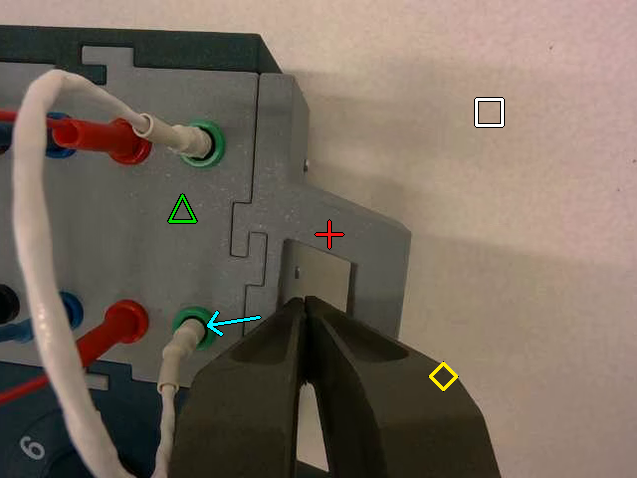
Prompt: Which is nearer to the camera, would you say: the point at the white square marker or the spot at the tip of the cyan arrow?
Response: spot at the tip of the cyan arrow

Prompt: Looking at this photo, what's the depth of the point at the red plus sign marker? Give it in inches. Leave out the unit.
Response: 5.0

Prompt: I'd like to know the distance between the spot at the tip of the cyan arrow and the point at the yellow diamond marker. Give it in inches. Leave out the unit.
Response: 3.0

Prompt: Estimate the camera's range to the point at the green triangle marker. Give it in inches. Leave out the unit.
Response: 5.0

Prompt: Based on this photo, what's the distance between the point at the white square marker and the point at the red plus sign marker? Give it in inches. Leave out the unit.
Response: 4.6

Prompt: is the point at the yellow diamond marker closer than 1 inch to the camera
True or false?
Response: false

